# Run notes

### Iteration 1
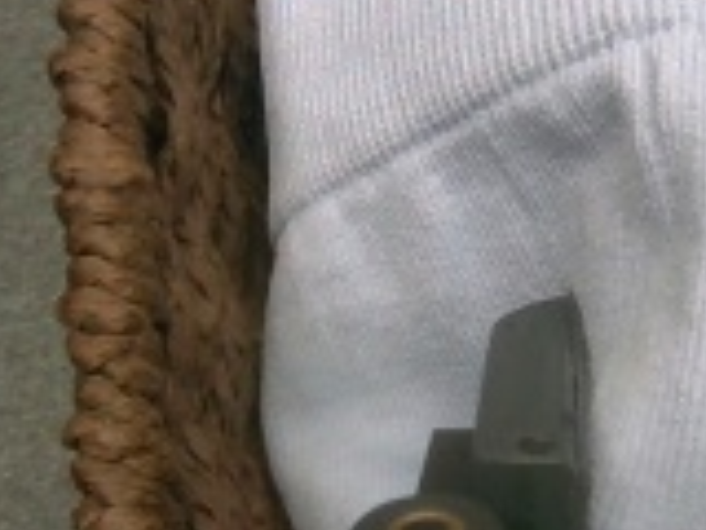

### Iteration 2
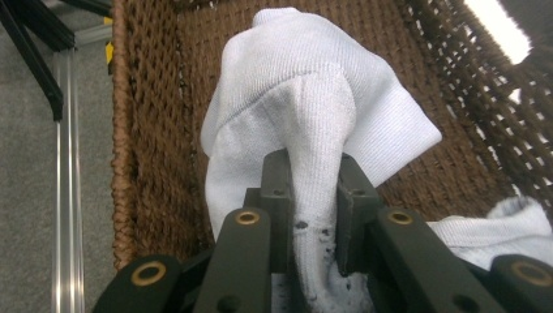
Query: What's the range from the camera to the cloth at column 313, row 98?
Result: 8.8 cm.
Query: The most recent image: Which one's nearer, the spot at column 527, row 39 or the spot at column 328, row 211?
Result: The spot at column 328, row 211.
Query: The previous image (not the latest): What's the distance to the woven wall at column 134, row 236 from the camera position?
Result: 10.0 cm.
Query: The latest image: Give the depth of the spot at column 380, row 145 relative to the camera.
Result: 11.1 cm.
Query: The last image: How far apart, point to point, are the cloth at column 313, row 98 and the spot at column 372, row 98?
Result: 2.9 cm.
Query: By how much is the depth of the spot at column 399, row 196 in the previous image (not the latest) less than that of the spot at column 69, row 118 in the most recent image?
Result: 89.4 cm.
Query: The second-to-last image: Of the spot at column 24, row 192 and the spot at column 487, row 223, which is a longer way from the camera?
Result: The spot at column 24, row 192.
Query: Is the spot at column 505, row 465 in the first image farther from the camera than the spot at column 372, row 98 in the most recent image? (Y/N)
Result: N.
